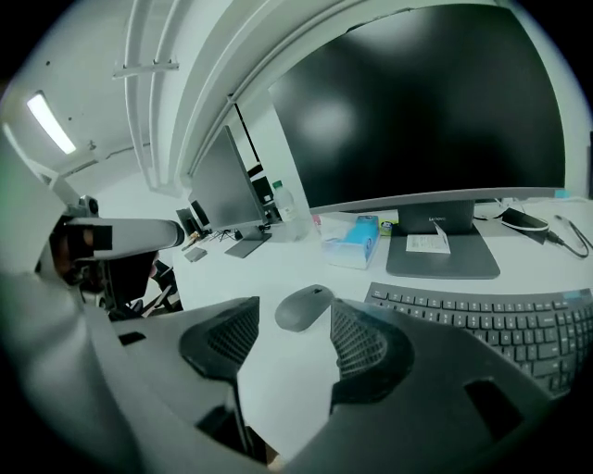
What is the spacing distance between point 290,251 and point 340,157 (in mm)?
316

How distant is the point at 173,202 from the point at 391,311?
3.531 meters

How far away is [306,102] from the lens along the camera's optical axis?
8.22 inches

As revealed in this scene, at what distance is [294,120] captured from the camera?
0.797 ft

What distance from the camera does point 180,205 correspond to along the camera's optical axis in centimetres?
242.1

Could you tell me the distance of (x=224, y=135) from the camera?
337mm

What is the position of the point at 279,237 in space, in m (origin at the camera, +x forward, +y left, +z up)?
(0.600, 0.076, -0.021)

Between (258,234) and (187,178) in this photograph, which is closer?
(258,234)

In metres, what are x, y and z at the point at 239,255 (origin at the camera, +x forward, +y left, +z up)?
(0.576, 0.248, -0.098)

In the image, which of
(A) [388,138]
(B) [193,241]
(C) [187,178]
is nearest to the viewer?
(A) [388,138]

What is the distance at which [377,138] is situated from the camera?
17.9cm

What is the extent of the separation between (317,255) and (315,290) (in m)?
0.144

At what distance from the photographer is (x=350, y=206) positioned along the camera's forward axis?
0.263 meters

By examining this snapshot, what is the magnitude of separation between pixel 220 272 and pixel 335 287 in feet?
1.507

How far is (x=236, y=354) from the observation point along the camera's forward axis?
61 mm

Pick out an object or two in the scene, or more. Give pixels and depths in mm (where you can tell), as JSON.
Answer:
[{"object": "mouse", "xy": [304, 306], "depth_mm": 219}, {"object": "white desk", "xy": [279, 389]}, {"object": "keyboard", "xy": [482, 324]}]

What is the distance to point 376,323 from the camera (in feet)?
0.182

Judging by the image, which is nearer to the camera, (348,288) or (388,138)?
(388,138)
